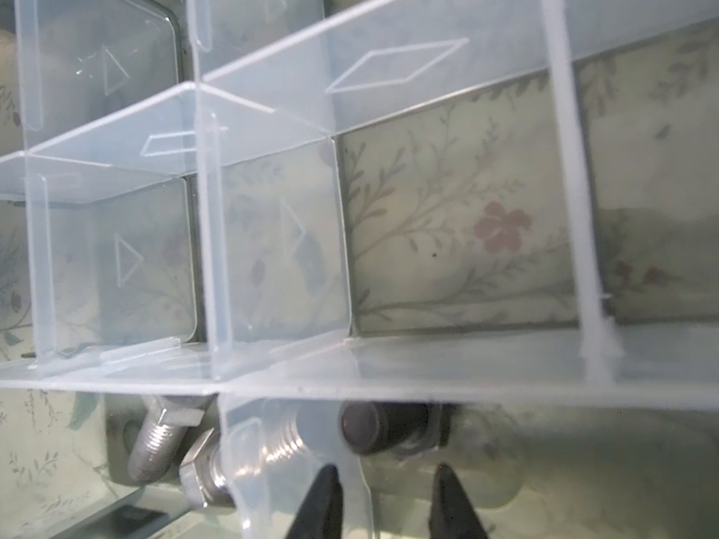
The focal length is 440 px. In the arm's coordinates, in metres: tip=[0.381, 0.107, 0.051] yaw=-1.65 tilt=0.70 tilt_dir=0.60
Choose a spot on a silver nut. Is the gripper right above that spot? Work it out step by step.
Silver nut: pixel (203, 480)
Spot straight below the gripper: (381, 489)
Offset right in the picture ≈ -0.074 m
Offset up in the picture ≈ -0.020 m (as if seen from straight overhead; perspective puts the point's pixel above the landing spot)
Picture right, in the arm's axes = (cos(yaw), sin(yaw)) = (cos(-1.65), sin(-1.65)) = (-0.079, -0.997)
Picture up, in the arm's axes = (-sin(yaw), cos(yaw)) = (0.997, -0.079)
Move = offset right · picture right + offset up · picture up = -0.074 · (-0.079, -0.997) + (-0.020) · (0.997, -0.079) = (-0.014, 0.075) m
Target = tip + move = (0.381, 0.107) + (-0.014, 0.075) = (0.367, 0.182) m
Distance to move = √((-0.014)² + 0.075²) = 0.076 m
Lined up (within 0.02 m)? 0.076 ≥ 0.02, so no
